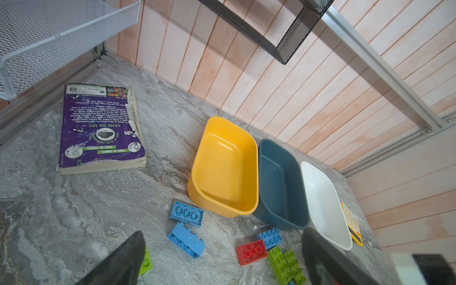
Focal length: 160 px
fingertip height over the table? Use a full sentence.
The tool tip's height over the table is 24 cm.

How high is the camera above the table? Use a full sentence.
The lens's height over the table is 33 cm.

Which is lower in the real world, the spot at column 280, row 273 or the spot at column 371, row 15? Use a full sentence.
Of the spot at column 280, row 273 and the spot at column 371, row 15, the spot at column 280, row 273 is lower.

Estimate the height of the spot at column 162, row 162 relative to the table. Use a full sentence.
The spot at column 162, row 162 is 0 cm above the table.

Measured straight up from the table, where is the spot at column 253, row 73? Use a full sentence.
Measured up from the table, the spot at column 253, row 73 is at 15 cm.

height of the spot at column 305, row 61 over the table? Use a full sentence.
Measured up from the table, the spot at column 305, row 61 is at 26 cm.

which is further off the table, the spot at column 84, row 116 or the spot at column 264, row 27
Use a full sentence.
The one that's higher is the spot at column 264, row 27.

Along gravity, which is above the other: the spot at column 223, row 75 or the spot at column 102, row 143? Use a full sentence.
The one that's higher is the spot at column 223, row 75.

